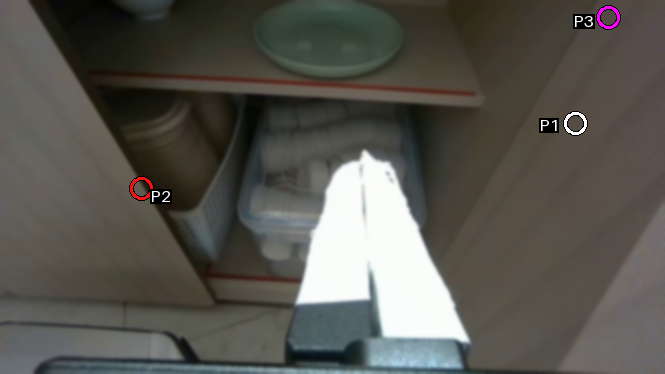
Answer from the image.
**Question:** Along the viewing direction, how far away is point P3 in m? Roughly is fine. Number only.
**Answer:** 0.21

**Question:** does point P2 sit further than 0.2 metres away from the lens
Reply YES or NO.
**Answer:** YES

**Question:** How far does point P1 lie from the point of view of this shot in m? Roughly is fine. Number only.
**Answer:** 0.24

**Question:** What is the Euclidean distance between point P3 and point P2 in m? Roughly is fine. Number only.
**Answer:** 0.45

